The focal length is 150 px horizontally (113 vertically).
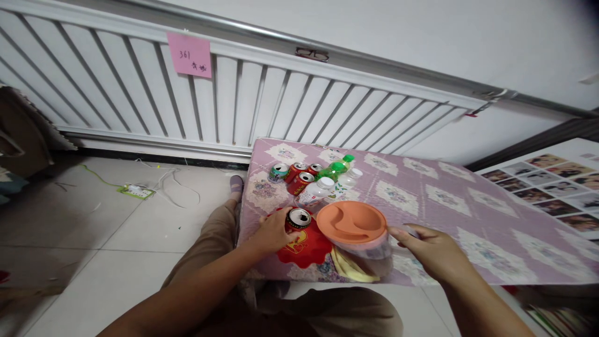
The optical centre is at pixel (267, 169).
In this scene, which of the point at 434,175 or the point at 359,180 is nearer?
the point at 359,180

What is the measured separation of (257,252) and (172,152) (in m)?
1.062

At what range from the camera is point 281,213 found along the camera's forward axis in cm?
36.9

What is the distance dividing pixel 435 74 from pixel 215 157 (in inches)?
48.87

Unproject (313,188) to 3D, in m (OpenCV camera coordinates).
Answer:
(0.133, 0.074, 0.422)

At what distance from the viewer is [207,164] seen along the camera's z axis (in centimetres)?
119.6

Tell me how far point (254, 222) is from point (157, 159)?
1161 millimetres

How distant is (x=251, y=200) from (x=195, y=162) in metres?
0.872

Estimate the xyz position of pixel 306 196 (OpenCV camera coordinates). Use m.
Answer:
(0.119, 0.109, 0.443)

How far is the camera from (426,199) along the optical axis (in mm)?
689

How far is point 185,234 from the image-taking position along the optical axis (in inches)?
32.02

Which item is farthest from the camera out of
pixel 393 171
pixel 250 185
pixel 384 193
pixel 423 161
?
pixel 423 161

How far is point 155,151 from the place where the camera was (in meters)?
1.032

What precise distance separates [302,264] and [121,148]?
1.341 meters

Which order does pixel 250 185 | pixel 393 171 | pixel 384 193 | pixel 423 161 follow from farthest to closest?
pixel 423 161, pixel 393 171, pixel 384 193, pixel 250 185

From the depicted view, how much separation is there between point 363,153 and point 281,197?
783 millimetres

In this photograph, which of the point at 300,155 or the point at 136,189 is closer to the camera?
the point at 300,155

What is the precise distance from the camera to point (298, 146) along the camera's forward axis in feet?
2.836

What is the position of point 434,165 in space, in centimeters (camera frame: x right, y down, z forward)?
(116.6, -3.6, 102.5)

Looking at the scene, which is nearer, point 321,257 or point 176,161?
point 321,257

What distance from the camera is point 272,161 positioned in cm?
69.8

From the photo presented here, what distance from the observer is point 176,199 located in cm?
93.9

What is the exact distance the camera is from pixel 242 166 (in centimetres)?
141.0
